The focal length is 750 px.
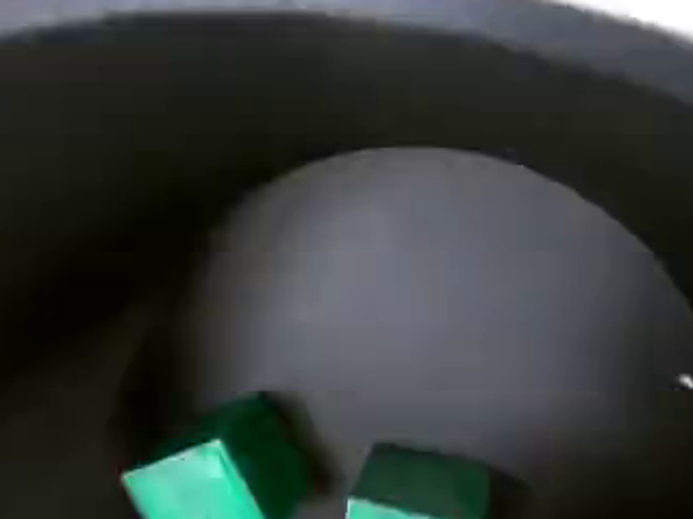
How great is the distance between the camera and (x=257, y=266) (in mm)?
132

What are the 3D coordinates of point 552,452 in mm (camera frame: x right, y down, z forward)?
(35, 33, 135)

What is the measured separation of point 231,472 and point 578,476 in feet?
0.20

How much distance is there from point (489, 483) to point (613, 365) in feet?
0.10

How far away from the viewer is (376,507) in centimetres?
11.9

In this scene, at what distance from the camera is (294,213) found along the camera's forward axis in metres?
0.13

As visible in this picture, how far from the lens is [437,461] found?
13.4cm

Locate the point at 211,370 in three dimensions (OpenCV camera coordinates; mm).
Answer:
(-25, 20, 138)

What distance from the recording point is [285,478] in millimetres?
133

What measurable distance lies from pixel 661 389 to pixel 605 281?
0.02 metres

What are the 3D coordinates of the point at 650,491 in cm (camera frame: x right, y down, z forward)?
(5.1, 4.0, 13.5)

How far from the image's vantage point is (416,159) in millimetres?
124

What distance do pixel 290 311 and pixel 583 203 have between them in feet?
0.16

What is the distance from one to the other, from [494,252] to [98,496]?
8.0 centimetres

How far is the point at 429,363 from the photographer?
133 millimetres

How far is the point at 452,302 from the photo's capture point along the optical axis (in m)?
0.13

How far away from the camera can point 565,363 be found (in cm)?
13.0
